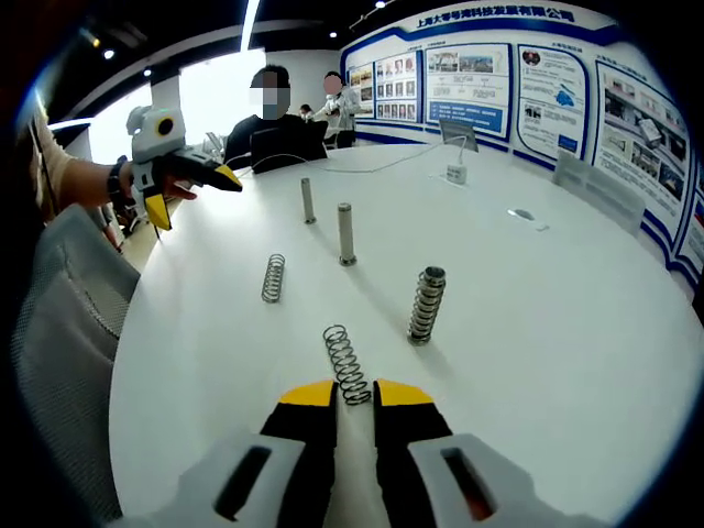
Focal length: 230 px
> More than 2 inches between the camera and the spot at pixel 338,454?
yes
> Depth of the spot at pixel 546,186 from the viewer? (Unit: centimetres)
53.3 centimetres
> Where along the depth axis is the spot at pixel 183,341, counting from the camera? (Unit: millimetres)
144 millimetres
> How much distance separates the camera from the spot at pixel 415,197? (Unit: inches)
14.0 inches
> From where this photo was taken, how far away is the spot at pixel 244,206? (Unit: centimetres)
36.3 centimetres
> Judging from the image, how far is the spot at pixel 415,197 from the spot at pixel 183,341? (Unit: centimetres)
36.4 centimetres
